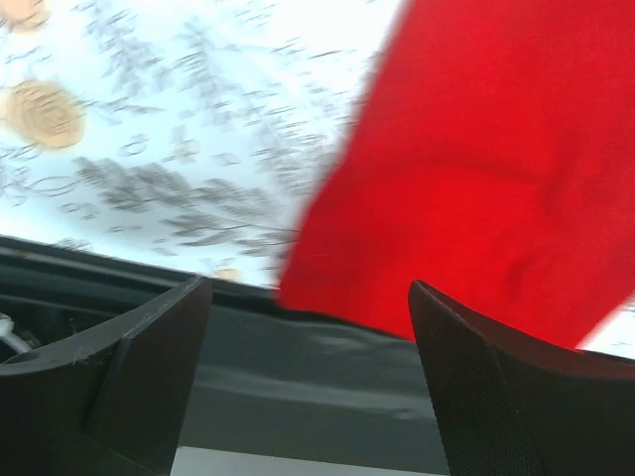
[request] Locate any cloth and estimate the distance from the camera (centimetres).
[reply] [497, 168], 17.5 cm
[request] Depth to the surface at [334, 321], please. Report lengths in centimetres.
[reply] About 21.7 cm.
